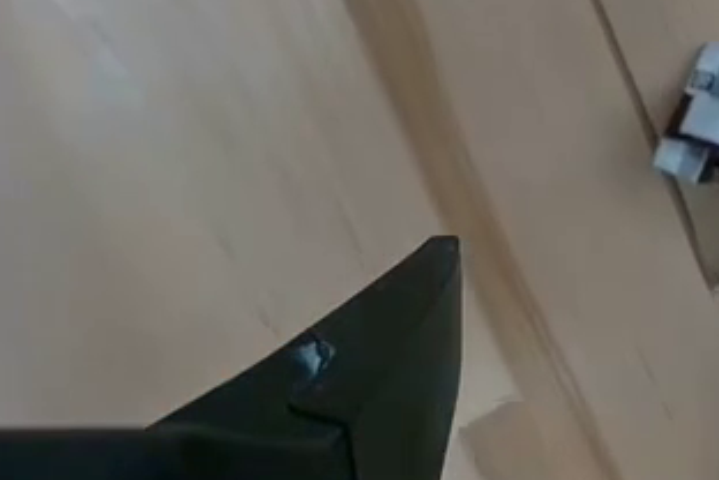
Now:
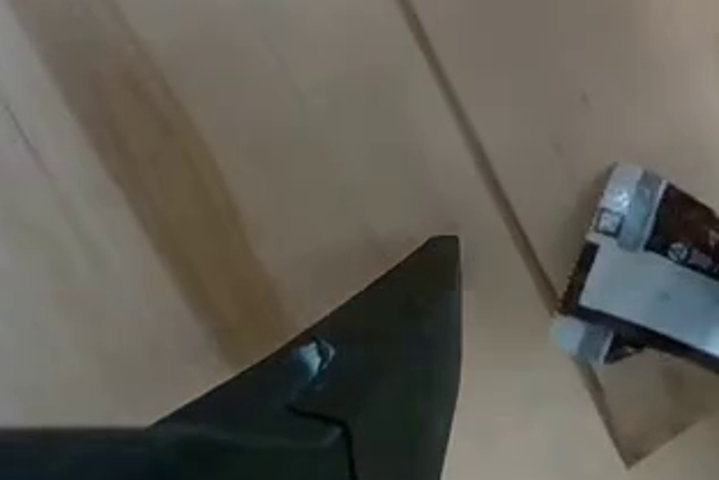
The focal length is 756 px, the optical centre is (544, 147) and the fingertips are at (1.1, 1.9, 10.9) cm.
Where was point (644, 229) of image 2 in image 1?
out of view
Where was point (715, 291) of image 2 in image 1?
out of view
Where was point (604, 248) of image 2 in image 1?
[699, 98]
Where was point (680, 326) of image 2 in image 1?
out of view
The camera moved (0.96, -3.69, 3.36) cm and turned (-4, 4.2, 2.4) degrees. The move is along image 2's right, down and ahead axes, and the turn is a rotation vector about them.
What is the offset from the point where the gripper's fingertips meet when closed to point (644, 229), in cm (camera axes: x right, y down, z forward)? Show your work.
Match in image 1: out of view, so can't triangulate
Estimated depth ≈ 11.6 cm
Right of the camera = (x − centre x) × depth ÷ focal length = (644 − 544) × 11.6 ÷ 756 = 1.5 cm
Down from the camera = (y − centre y) × depth ÷ focal length = (229 − 147) × 11.6 ÷ 756 = 1.3 cm
Offset = (right, down, depth) − fingertips = (1.5, 1.3, 11.6) − (1.1, 1.9, 10.9) = (0.4, -0.6, 0.7) cm
Between the fingers? maybe
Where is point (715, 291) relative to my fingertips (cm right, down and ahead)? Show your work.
Match in image 1: out of view, so can't triangulate
Estimated depth ≈ 11.4 cm
Right of the camera = (x − centre x) × depth ÷ focal length = (715 − 544) × 11.4 ÷ 756 = 2.6 cm
Down from the camera = (y − centre y) × depth ÷ focal length = (291 − 147) × 11.4 ÷ 756 = 2.2 cm
Offset = (right, down, depth) − fingertips = (2.6, 2.2, 11.4) − (1.1, 1.9, 10.9) = (1.5, 0.3, 0.5) cm
Between the fingers? yes
